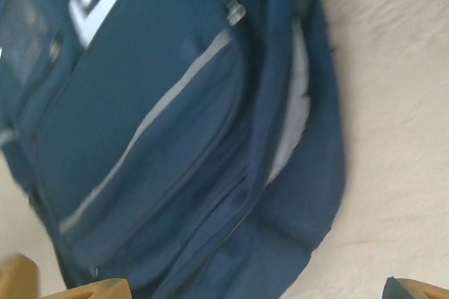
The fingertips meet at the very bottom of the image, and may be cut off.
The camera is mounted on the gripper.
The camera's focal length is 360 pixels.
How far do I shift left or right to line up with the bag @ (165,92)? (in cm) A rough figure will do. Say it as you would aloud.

left six centimetres

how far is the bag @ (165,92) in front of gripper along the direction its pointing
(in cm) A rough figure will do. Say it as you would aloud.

seventeen centimetres

